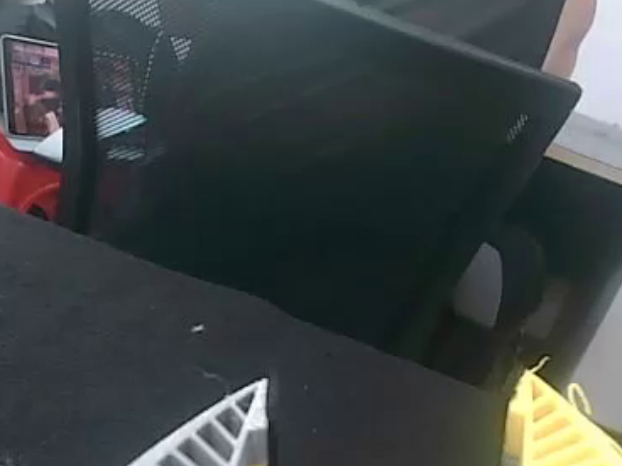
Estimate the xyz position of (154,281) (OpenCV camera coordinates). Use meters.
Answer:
(-0.099, 0.031, 0.492)

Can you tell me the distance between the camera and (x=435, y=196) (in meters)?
0.688

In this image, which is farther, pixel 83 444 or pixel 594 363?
pixel 594 363

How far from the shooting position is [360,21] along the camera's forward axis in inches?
23.42

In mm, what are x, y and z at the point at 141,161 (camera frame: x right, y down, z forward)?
(-156, -65, 725)

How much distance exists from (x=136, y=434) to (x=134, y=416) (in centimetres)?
1.5

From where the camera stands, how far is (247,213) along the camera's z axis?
28.21 inches

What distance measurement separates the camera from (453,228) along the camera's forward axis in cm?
71.2

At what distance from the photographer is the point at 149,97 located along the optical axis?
68.7 cm

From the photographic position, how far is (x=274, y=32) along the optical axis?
0.615 m

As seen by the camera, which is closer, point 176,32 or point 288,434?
point 288,434

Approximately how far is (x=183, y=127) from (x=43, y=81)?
2.429 feet

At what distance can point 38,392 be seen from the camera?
361mm

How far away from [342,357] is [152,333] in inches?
4.55

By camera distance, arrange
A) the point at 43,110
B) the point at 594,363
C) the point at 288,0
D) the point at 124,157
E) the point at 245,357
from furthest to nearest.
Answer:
the point at 594,363, the point at 43,110, the point at 124,157, the point at 288,0, the point at 245,357

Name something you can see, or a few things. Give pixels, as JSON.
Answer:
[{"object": "black mesh chair", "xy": [301, 152]}]

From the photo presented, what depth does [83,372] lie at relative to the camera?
0.384 metres

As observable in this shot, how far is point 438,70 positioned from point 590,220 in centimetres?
98.4
